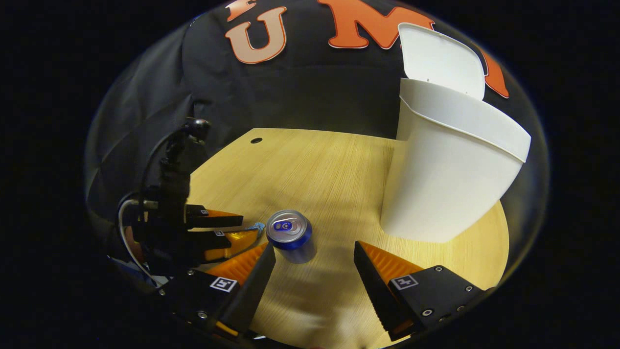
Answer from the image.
How far does the camera sit from the spot at pixel x=288, y=97 in centimetres? A rough figure will do.
Seen from the camera, the spot at pixel x=288, y=97 lies at a depth of 53cm.

Depth of the spot at pixel x=369, y=147 from the viewer in centimetres? A rough figure will do.
In this image, the depth of the spot at pixel x=369, y=147 is roughly 48cm.

I'd like the distance from the camera to the spot at pixel x=222, y=151. (in centimetres) A rough figure will do.
In camera coordinates, the spot at pixel x=222, y=151 has a depth of 59cm.

